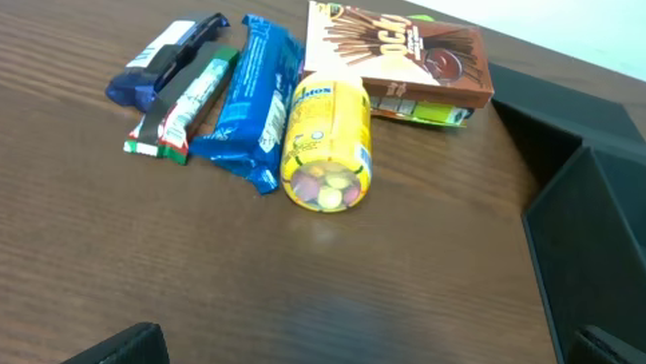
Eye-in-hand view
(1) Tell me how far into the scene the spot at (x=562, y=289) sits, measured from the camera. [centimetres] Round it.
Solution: 27
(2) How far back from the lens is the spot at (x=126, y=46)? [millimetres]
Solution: 364
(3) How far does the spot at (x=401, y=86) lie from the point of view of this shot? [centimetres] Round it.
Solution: 32
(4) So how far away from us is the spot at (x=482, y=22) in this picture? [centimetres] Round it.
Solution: 58
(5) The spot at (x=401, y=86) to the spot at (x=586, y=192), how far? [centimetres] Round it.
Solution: 15
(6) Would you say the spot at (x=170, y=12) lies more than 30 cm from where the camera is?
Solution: Yep
